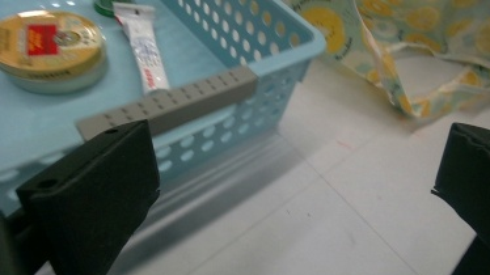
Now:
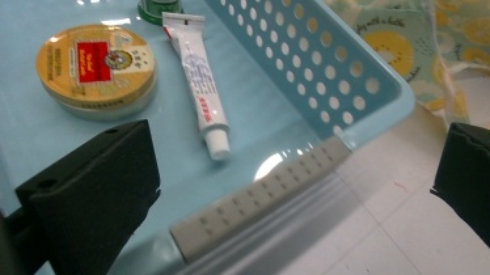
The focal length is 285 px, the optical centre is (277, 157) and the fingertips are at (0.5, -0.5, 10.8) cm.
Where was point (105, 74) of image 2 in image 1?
[53, 49]
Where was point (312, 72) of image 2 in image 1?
[237, 32]
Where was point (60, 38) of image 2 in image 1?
[11, 21]
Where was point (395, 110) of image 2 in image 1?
[304, 49]
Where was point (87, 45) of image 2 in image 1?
[36, 26]
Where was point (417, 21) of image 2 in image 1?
out of view
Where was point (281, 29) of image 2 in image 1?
[210, 1]
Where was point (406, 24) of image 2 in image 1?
out of view
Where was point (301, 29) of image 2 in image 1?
out of view
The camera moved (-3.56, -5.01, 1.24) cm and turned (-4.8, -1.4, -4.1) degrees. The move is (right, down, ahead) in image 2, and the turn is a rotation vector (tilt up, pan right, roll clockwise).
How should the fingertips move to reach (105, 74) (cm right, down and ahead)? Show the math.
Same point in image 1: (53, 49)
Lens distortion: small
Corrected for the turn = (53, 49) rotated by (4.8, 1.4, 4.1) degrees = (65, 7)
Disparity in y = 7 - 74 = -67 px
Pixels from centre = 7 - 157 = -150 px
Depth = (focal length * move down - pixels from centre * move ahead) / disparity = (285 * (-5.01) - (-150) * 1.24) / (-67) = (-1427.85 - (-186)) / (-67) = -1241.85 / (-67) = 18.5 cm
Right of the camera ~ -11.3 cm
Down from the camera ~ -5.5 cm
Offset = (right, down, depth) - fingertips = (-11.3, -5.5, 18.5) - (0.5, -0.5, 10.8) = (-11.8, -5.0, 7.7) cm
Between the fingers? no
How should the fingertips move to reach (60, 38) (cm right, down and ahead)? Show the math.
Same point in image 1: (11, 21)
Lens distortion: small
Corrected for the turn = (11, 21) rotated by (4.8, 1.4, 4.1) degrees = (23, -25)
Disparity in y = -25 - 38 = -63 px
Pixels from centre = -25 - 157 = -182 px
Depth = (focal length * move down - pixels from centre * move ahead) / disparity = (285 * (-5.01) - (-182) * 1.24) / (-63) = (-1427.85 - (-225.68)) / (-63) = -1202.17 / (-63) = 19.1 cm
Right of the camera = (x - centre x) * depth / focal length = (60 - 277) * 19.1 / 285 = -14.5 cm
Down from the camera = (y - centre y) * depth / focal length = (38 - 157) * 19.1 / 285 = -8.0 cm
Offset = (right, down, depth) - fingertips = (-14.5, -8.0, 19.1) - (0.5, -0.5, 10.8) = (-15.0, -7.5, 8.3) cm
Between the fingers? no
